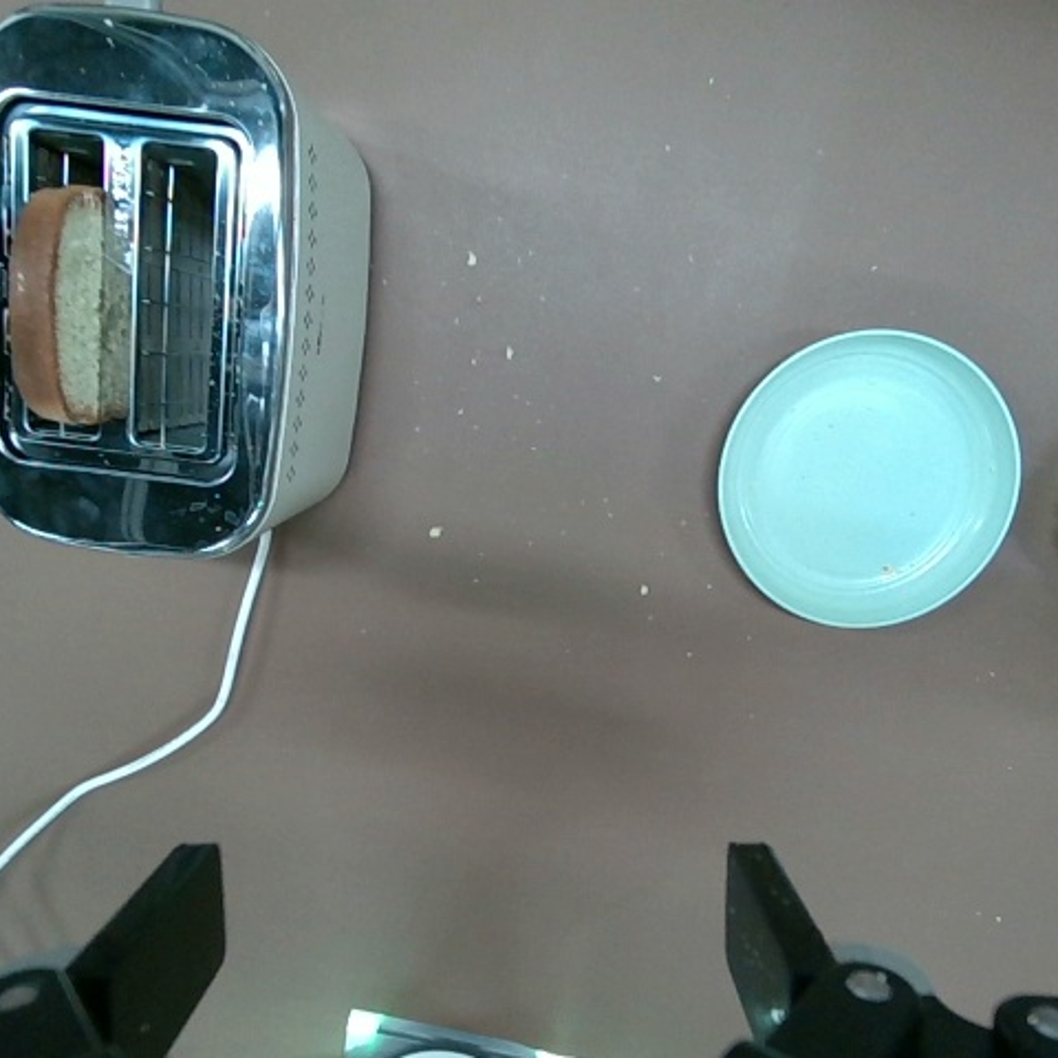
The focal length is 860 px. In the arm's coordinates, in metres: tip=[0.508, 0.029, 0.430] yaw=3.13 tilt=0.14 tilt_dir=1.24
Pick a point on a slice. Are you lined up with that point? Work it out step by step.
Slice: pixel (71, 285)
Where the gripper would land: (544, 487)
Offset right in the picture ~ -0.193 m
Offset up in the picture ~ 0.127 m
Picture right, in the arm's axes = (cos(yaw), sin(yaw)) = (cos(3.13), sin(3.13)) = (-1.000, 0.012)
Picture up, in the arm's axes = (-sin(yaw), cos(yaw)) = (-0.012, -1.000)
Move = offset right * picture right + offset up * picture up = -0.193 * (-1.000, 0.012) + 0.127 * (-0.012, -1.000) = (0.191, -0.129) m
New position = tip + move = (0.508, 0.029) + (0.191, -0.129) = (0.699, -0.100) m
Length of the move = sqrt(0.191**2 + (-0.129)**2) = 0.230 m
Lined up (within 0.02 m)? 0.230 >= 0.02, so no
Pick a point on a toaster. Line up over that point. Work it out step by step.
Toaster: pixel (239, 192)
Where the gripper would land: (544, 487)
Offset right in the picture ~ -0.130 m
Offset up in the picture ~ 0.168 m
Picture right, in the arm's axes = (cos(yaw), sin(yaw)) = (cos(3.13), sin(3.13)) = (-1.000, 0.012)
Picture up, in the arm's axes = (-sin(yaw), cos(yaw)) = (-0.012, -1.000)
Move = offset right * picture right + offset up * picture up = -0.130 * (-1.000, 0.012) + 0.168 * (-0.012, -1.000) = (0.128, -0.170) m
New position = tip + move = (0.508, 0.029) + (0.128, -0.170) = (0.636, -0.141) m
Length of the move = sqrt(0.128**2 + (-0.170)**2) = 0.213 m
Lined up to begin with (within 0.02 m)? 0.213 >= 0.02, so no
